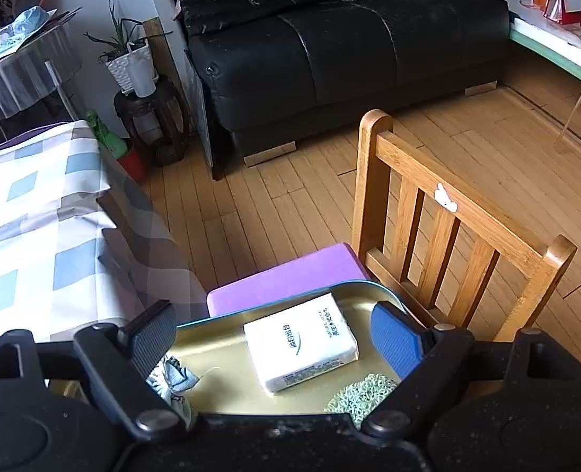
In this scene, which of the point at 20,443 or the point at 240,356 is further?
the point at 240,356

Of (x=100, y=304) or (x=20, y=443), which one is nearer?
(x=20, y=443)

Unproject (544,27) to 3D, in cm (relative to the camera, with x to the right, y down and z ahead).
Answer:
(77.8, -61.1, 89.2)

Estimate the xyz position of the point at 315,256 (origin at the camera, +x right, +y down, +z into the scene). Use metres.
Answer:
(0.023, 0.018, 0.363)

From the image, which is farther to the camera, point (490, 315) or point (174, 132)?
point (174, 132)

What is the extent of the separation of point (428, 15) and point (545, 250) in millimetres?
938

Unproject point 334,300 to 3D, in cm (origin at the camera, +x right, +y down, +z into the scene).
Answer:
(3.3, 4.8, 29.3)

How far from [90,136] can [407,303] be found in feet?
1.94

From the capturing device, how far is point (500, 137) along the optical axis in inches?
39.71

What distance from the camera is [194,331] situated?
11.64 inches

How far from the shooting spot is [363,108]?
41.69 inches

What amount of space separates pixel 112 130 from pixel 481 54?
1.17 metres

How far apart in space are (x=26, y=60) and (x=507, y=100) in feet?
4.57

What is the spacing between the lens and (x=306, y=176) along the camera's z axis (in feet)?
3.36

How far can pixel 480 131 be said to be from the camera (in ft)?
3.41

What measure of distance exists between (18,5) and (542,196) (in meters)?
1.51

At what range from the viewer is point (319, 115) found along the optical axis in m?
1.03

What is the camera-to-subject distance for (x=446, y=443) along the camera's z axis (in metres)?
0.05

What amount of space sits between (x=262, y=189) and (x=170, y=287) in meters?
0.54

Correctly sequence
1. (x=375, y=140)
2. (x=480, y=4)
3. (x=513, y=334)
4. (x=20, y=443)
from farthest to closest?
(x=480, y=4) → (x=375, y=140) → (x=513, y=334) → (x=20, y=443)

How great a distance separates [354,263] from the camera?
34.8 cm

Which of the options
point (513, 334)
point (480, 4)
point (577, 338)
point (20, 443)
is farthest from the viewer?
point (480, 4)

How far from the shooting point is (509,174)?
90.8cm
